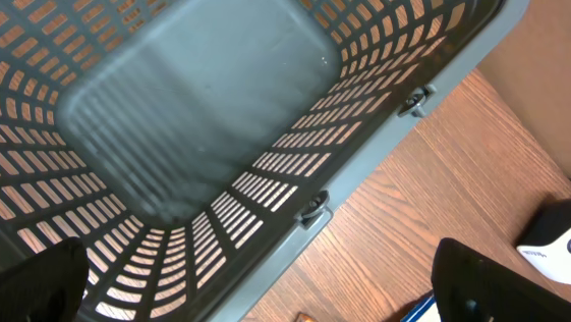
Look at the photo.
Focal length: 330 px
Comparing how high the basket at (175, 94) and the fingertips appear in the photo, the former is higher.
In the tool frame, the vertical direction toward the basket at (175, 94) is down.
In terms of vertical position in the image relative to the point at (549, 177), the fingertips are further down.
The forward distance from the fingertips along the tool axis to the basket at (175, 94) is 35.8 cm.
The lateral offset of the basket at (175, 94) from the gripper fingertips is 10.7 cm left.
